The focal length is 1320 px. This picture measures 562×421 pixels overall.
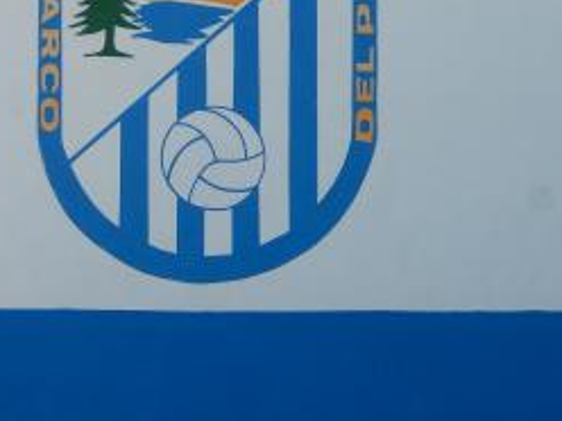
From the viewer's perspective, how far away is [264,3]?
250 inches

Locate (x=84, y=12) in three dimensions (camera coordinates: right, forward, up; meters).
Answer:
(-0.95, 6.32, 0.96)

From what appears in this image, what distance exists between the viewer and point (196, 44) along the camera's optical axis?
6.35m

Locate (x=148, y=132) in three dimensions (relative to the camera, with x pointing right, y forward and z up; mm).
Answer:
(-637, 6340, 376)

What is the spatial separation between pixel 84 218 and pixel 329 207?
3.87 feet

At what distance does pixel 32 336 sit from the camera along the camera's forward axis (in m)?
6.38

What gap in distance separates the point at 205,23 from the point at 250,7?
23cm

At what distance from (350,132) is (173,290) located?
114 cm

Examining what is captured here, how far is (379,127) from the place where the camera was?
253 inches

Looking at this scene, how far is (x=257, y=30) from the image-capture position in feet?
20.9

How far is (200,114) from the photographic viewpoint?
20.8ft

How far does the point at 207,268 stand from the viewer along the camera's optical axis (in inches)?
251

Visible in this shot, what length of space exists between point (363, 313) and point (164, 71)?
1.51 meters

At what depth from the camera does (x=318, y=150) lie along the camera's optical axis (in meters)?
6.40

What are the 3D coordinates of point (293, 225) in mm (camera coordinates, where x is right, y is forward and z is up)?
(58, 6397, -69)

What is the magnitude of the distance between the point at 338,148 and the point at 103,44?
1243 millimetres

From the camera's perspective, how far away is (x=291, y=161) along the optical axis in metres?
6.39
